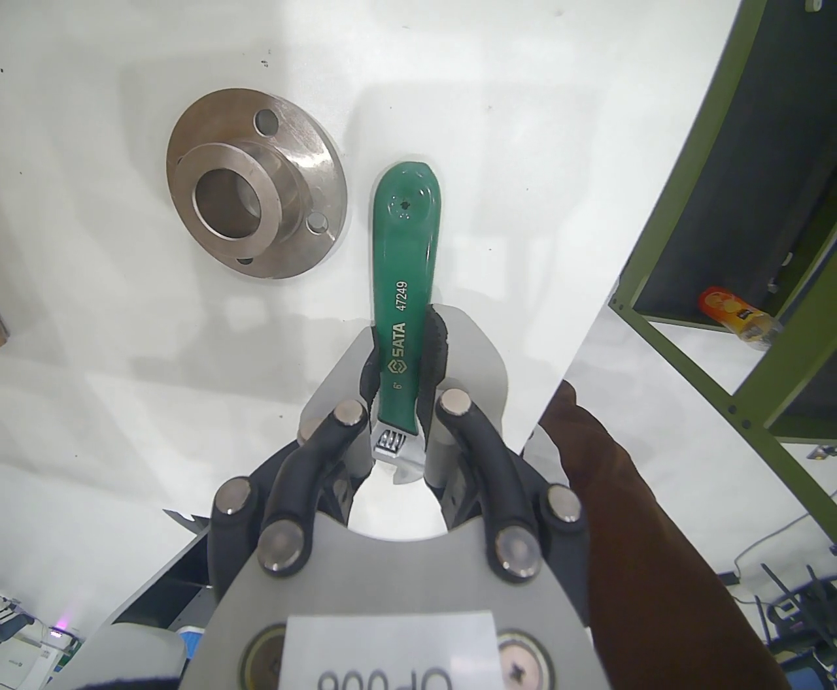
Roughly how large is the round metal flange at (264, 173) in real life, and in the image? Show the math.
Actual size ≈ 4.9 cm
Opposite edges: (197, 240), (316, 122)
Size in the image = sqrt((316 - 197)^2 + (240 - 122)^2) = 168 px
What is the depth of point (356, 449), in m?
0.086
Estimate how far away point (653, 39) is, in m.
0.072
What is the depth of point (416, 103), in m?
0.085
